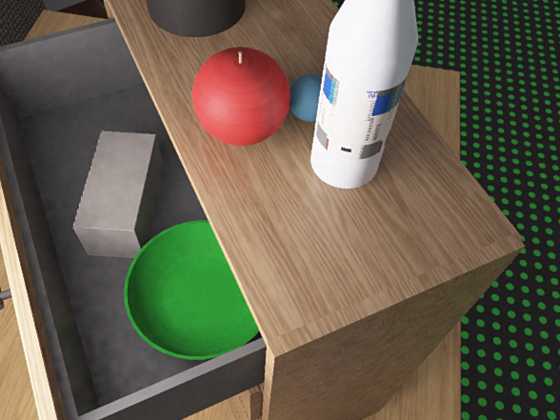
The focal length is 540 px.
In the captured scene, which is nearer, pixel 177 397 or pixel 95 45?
pixel 177 397

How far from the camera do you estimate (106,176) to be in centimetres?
56.2

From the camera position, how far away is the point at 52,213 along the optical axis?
604 millimetres

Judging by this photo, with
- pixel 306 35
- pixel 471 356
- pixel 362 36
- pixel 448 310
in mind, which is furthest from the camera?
pixel 471 356

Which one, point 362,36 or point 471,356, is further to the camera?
point 471,356

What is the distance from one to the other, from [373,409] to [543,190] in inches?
65.12

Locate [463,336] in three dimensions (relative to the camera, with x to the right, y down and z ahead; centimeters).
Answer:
(62.5, 43.2, 184.2)

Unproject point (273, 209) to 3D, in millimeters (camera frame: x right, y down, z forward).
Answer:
(-5, -1, 451)

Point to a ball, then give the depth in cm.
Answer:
(306, 96), 47.2 cm

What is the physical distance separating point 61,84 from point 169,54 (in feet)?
0.649

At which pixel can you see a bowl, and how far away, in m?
(187, 295), 0.553 m

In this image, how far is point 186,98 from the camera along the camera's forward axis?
20.28 inches

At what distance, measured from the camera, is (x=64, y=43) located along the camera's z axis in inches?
24.53

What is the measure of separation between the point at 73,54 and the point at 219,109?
30.7 centimetres

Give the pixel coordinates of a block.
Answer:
(120, 194)

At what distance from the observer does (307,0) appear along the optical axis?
60.3 centimetres

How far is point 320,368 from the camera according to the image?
1.548 feet

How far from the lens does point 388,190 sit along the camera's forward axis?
1.531ft

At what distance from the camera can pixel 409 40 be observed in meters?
0.348

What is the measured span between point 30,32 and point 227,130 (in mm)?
1236
